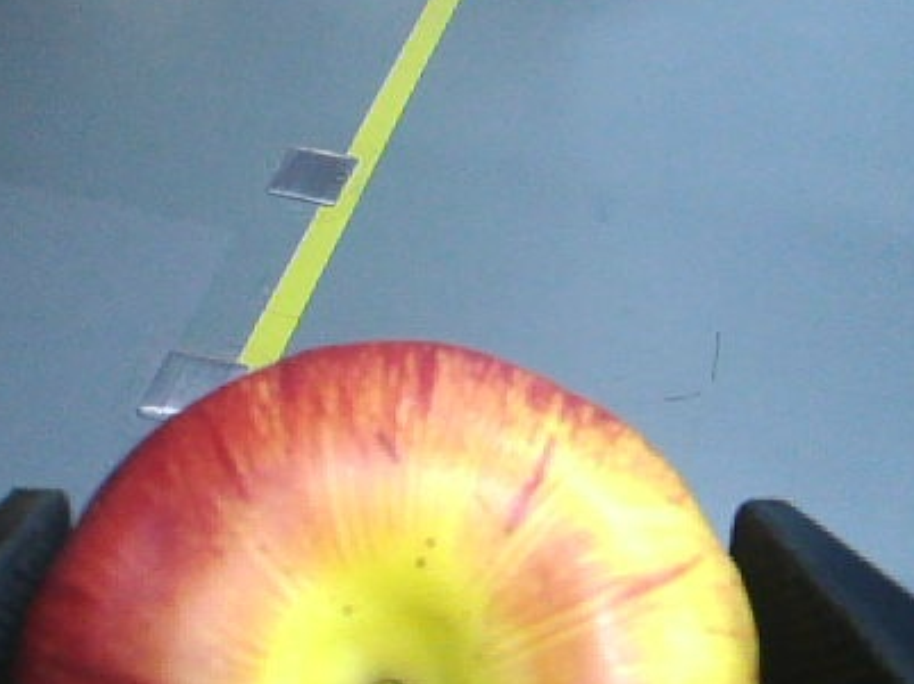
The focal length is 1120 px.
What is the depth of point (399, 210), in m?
1.732
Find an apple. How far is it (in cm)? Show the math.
Location: (392, 614)
Opposite edges: (30, 610), (749, 610)
Size in pixels = 749 - 30 = 719 px
Physical size: about 6.8 cm
Distance from the camera = focal length * physical size / size in pixels = 1120 * 6.8 / 719 = 10.6 cm
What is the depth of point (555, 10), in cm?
205.7
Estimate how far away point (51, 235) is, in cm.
173.6
